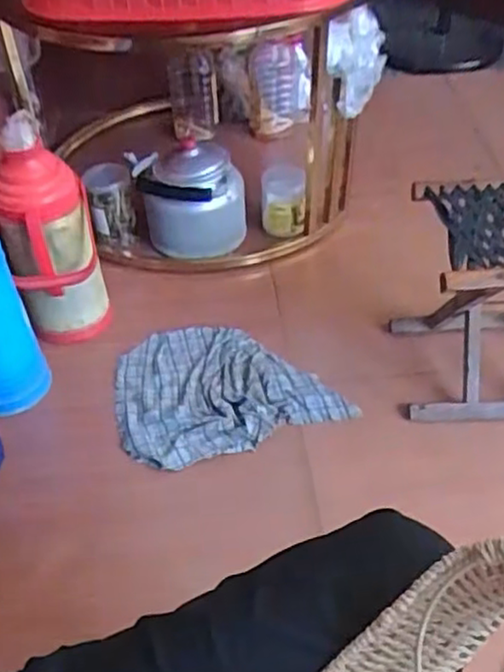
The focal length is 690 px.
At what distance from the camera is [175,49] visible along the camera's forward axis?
117.8 centimetres

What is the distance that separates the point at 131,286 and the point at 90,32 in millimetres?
440

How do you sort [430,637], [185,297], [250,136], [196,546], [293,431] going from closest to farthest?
[430,637] < [196,546] < [293,431] < [185,297] < [250,136]

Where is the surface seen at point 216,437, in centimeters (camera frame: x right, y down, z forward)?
(-5.8, 17.2, 111.3)

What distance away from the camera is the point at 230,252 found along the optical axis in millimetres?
1484

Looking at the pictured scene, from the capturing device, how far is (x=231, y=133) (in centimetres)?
181.6

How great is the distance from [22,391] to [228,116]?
3.397 feet

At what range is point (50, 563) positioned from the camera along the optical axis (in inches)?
37.37

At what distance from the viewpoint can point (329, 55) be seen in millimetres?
1344

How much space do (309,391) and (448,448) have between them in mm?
252

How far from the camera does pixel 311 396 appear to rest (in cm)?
118.7

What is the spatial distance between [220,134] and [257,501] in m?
1.077

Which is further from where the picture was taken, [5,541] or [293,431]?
[293,431]

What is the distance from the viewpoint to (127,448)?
3.639 ft

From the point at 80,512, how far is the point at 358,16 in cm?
93.6

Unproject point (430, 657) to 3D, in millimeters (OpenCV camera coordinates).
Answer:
(118, 212, 421)

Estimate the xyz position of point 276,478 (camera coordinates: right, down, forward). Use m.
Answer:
(0.040, 0.232, 1.067)

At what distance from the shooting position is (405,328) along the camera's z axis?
130.0cm

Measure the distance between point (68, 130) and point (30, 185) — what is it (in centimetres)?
81.8

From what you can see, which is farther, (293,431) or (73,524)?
(293,431)

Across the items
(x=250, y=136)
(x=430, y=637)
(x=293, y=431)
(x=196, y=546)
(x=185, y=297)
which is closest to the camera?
(x=430, y=637)

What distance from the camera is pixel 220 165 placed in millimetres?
1388

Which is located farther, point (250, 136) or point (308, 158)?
point (250, 136)
